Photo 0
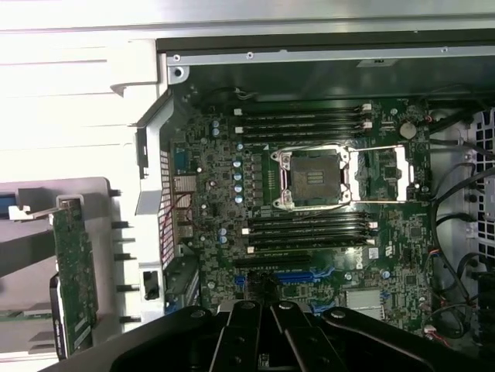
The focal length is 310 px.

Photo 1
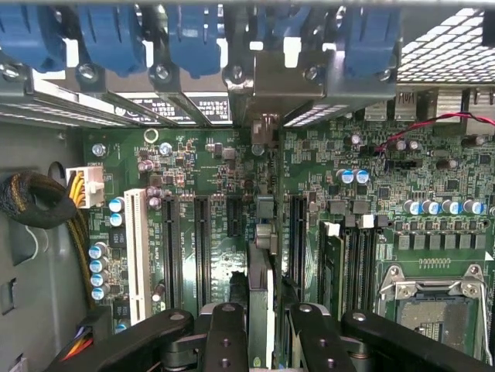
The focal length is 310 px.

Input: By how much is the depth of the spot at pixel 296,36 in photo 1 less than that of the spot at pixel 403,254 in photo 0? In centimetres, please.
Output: 28.6 cm
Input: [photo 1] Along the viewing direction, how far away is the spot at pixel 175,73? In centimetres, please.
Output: Approx. 8.2 cm
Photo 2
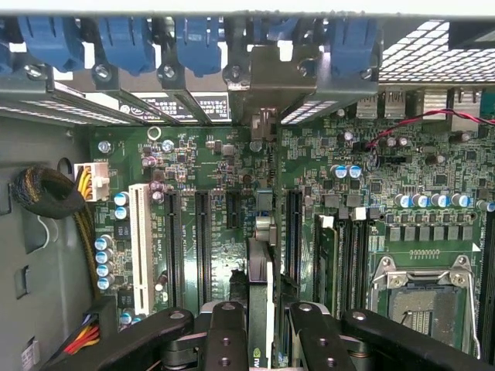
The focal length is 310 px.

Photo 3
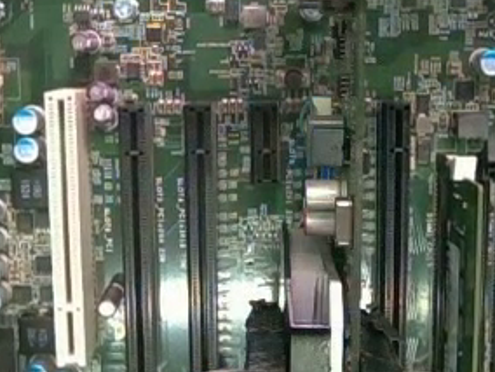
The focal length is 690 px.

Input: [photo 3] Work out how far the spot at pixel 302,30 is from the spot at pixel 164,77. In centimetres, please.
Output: Approx. 4.6 cm
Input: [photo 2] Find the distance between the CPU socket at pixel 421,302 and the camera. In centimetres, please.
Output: Approx. 21.7 cm
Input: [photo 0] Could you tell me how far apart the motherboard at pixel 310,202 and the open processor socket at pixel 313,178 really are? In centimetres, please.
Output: Approx. 2.9 cm
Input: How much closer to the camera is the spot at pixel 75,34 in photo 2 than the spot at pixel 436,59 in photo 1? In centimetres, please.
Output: 3.4 cm
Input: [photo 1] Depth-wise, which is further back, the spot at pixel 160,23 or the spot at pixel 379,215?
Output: The spot at pixel 379,215
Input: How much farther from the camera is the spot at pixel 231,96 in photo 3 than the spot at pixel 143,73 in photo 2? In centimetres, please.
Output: 12.9 cm
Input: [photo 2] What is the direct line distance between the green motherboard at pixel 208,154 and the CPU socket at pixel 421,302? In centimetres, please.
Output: Approx. 18.5 cm
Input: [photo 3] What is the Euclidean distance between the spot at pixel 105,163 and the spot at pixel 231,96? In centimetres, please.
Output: Approx. 4.5 cm
